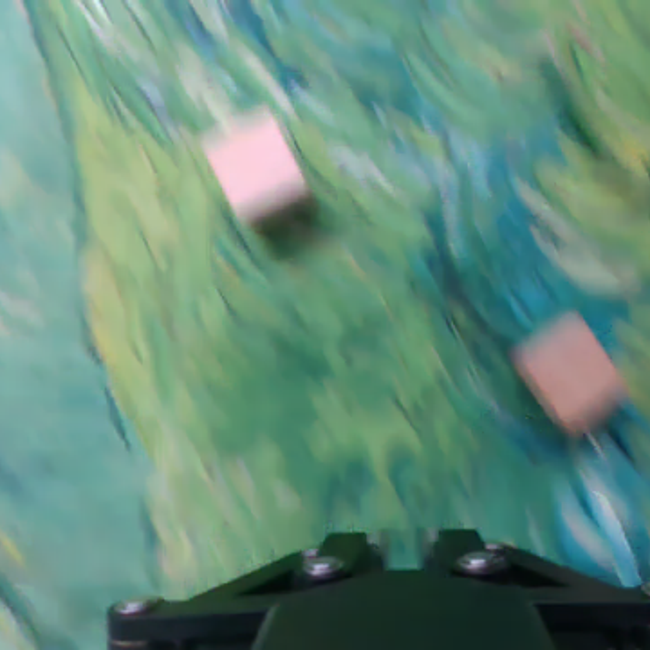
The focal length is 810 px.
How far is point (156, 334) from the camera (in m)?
0.338
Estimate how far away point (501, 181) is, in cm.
34.3
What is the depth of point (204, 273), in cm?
33.9
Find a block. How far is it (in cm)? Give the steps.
Location: (564, 363)
Edges: (537, 400), (605, 352)
Span in the image = sqrt((605 - 537)^2 + (400 - 352)^2) = 83 px
True span: about 3.2 cm
Depth = focal length * true span / span in the image = 810 * 3.2 / 83 = 31.2 cm
